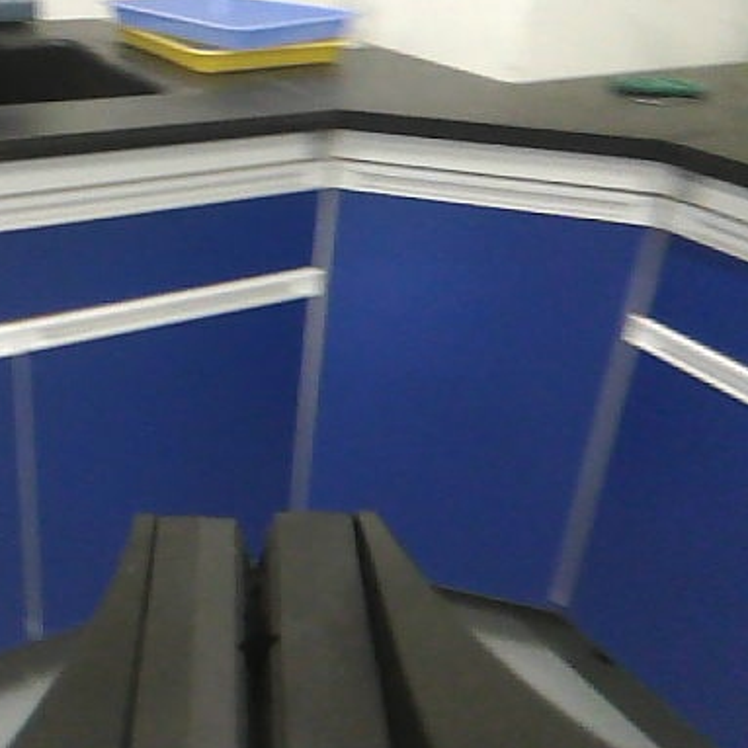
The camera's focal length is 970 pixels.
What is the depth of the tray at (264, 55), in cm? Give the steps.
Real size ≈ 27.7 cm
Endpoints: (144, 49), (337, 60)
Size in pixels = √((337 - 144)² + (60 - 49)²) = 193 px
Depth = focal length · real size / size in pixels = 970 · 27.7 / 193 = 139.2 cm
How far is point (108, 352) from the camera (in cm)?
113.6
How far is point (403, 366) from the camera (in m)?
1.274
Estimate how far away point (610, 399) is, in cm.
123.0
